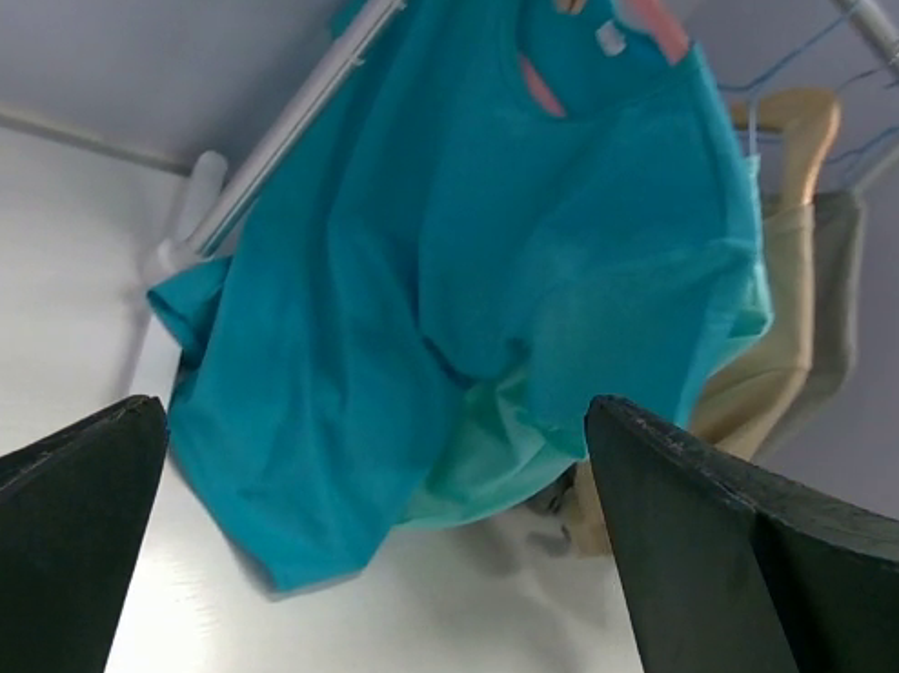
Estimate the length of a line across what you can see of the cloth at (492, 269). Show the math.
Physical span ≈ 44.1 cm
Endpoints: (251, 554), (666, 65)
Span in the image = sqrt((666 - 251)^2 + (554 - 65)^2) = 641 px
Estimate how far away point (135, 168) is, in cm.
68.2
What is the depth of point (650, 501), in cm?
11.6
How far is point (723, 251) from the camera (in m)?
0.43
